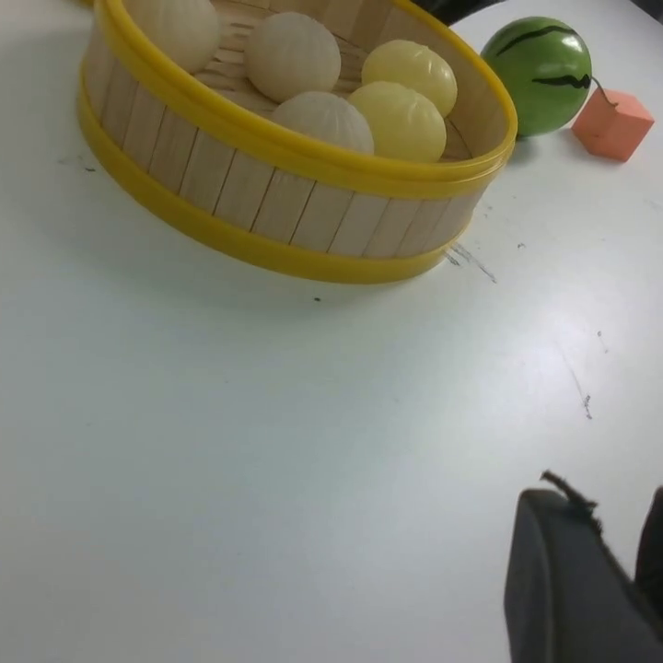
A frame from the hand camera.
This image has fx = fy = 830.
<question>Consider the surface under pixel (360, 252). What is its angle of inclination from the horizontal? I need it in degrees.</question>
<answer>90 deg</answer>
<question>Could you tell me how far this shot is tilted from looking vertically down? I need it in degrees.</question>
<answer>51 deg</answer>
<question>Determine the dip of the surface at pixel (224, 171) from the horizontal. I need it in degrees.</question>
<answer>87 deg</answer>
